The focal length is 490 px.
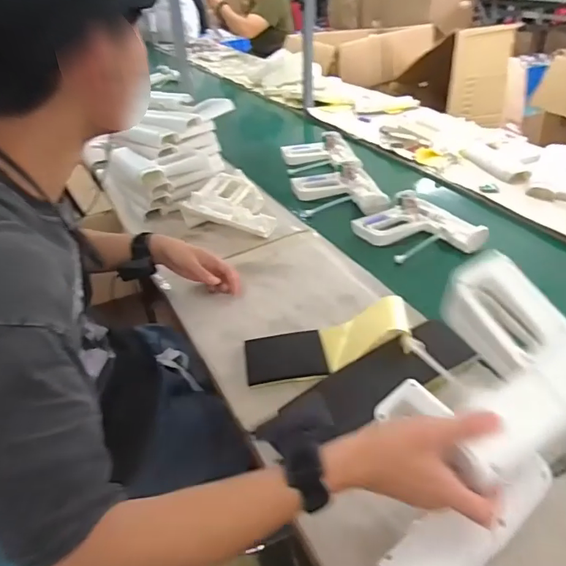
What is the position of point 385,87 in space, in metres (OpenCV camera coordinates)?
(0.502, -0.957, 2.385)

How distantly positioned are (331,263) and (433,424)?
0.524 metres

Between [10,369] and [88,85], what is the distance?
294mm

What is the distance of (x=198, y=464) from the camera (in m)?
0.745

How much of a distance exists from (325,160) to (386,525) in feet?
3.326

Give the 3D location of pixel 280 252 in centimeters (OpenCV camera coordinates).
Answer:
(-0.4, -6.0, 97.2)

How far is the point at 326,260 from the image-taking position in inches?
36.23

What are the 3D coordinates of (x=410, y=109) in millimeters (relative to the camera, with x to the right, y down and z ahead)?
(428, -585, 1642)

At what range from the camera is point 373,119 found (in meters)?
1.576

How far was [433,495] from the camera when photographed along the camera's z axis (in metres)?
0.409

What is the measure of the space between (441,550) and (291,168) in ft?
3.417

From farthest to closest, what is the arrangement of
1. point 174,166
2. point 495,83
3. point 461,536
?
point 495,83 → point 174,166 → point 461,536

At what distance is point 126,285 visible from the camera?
1015 millimetres

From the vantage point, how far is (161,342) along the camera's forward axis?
0.907 metres

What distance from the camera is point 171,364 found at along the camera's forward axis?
2.833ft

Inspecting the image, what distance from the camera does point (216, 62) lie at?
2581 millimetres

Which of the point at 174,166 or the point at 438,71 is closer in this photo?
the point at 174,166

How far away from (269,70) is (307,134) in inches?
17.44

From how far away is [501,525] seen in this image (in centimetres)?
46.9

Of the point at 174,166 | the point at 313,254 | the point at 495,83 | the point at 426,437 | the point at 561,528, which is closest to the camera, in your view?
the point at 426,437

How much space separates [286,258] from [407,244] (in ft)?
0.815

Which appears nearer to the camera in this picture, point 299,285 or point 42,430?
point 42,430

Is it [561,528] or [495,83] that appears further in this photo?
[495,83]
